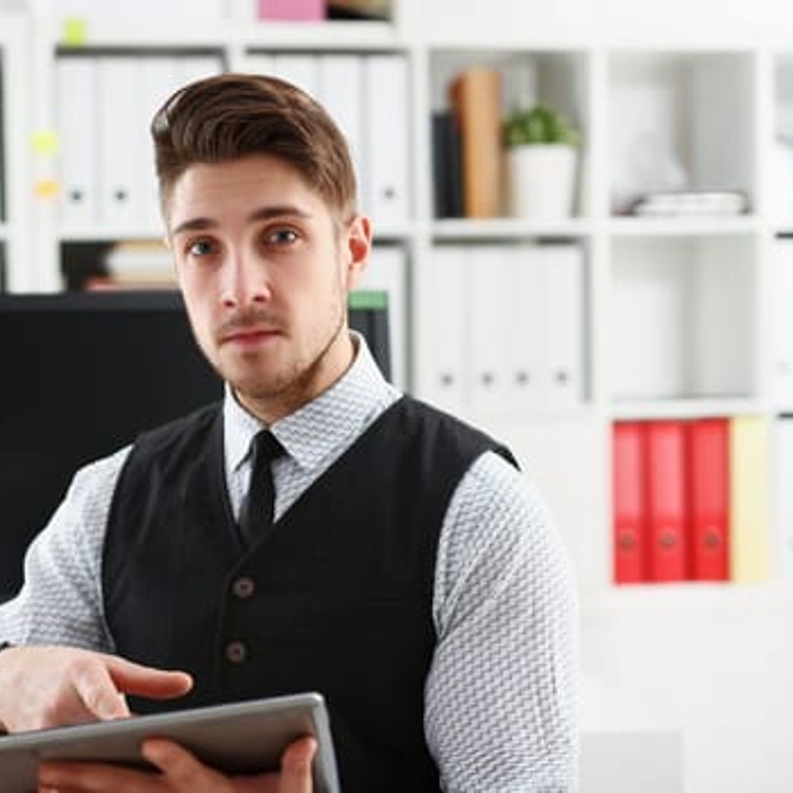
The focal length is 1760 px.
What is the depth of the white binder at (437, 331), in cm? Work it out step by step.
Edges: (427, 240), (441, 406)
Real size: about 33.1 cm
Size in pixels = sqrt((441 - 427)^2 + (406 - 240)^2) = 167 px
Depth = focal length * real size / size in pixels = 1760 * 33.1 / 167 = 348.8 cm
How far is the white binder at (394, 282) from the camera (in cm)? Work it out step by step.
Edges: (395, 245), (397, 387)
Real size: about 28.0 cm
Size in pixels = sqrt((397 - 395)^2 + (387 - 245)^2) = 142 px
Depth = focal length * real size / size in pixels = 1760 * 28.0 / 142 = 347.0 cm
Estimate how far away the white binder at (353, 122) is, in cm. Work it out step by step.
Edges: (357, 55), (361, 209)
Real size: about 30.0 cm
Size in pixels = sqrt((361 - 357)^2 + (209 - 55)^2) = 154 px
Depth = focal length * real size / size in pixels = 1760 * 30.0 / 154 = 342.9 cm
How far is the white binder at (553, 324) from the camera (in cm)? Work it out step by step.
Edges: (555, 244), (558, 404)
Real size: about 32.0 cm
Size in pixels = sqrt((558 - 555)^2 + (404 - 244)^2) = 160 px
Depth = focal length * real size / size in pixels = 1760 * 32.0 / 160 = 352.0 cm
